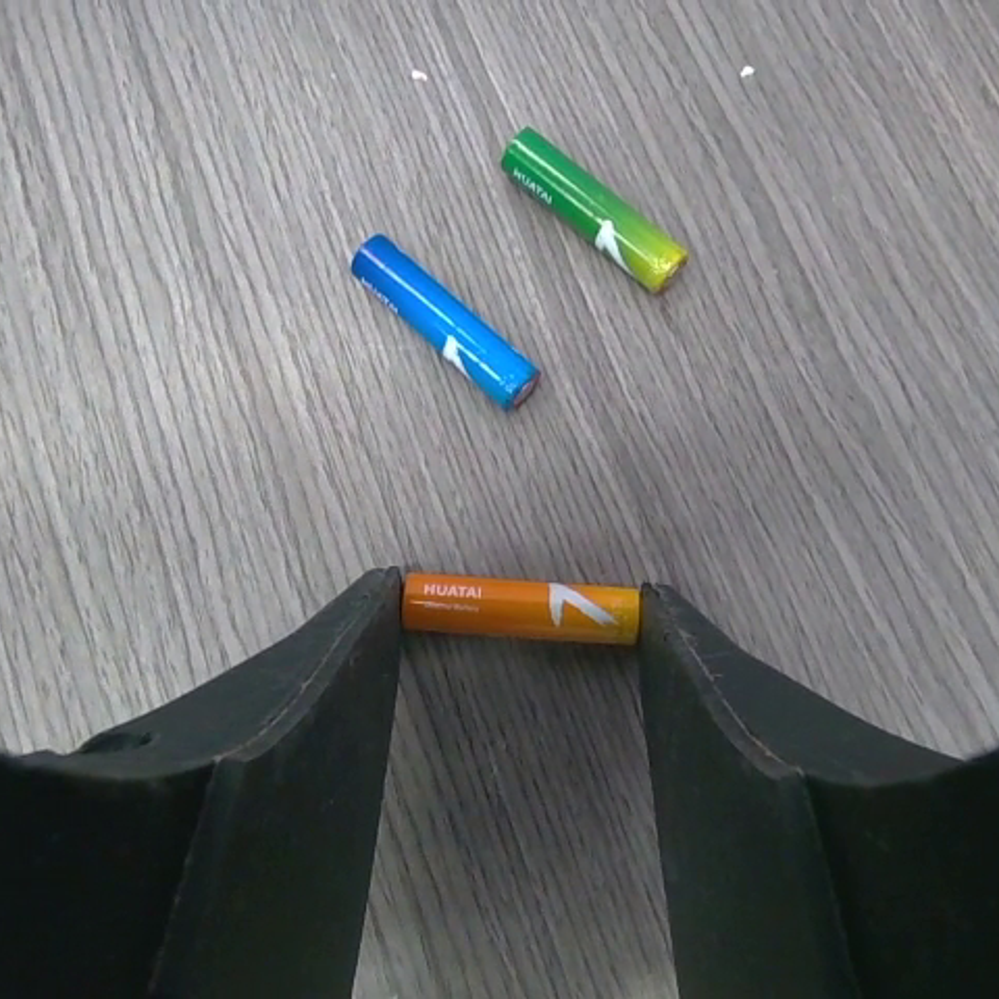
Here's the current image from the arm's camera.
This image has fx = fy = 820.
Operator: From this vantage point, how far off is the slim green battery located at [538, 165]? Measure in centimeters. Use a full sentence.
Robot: The camera is separated from the slim green battery located at [538, 165] by 16.3 centimeters.
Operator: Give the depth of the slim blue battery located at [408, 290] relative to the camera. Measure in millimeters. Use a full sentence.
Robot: From the lens, the slim blue battery located at [408, 290] is about 155 millimeters away.
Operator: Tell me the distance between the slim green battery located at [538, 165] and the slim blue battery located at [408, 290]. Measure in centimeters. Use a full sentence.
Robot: distance from the slim green battery located at [538, 165] to the slim blue battery located at [408, 290] is roughly 3.8 centimeters
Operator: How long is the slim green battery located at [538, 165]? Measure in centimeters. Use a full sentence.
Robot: Along its longest axis, the slim green battery located at [538, 165] measures 4.3 centimeters.
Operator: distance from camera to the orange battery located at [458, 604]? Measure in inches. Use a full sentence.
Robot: In this image, the depth of the orange battery located at [458, 604] is roughly 5.6 inches.
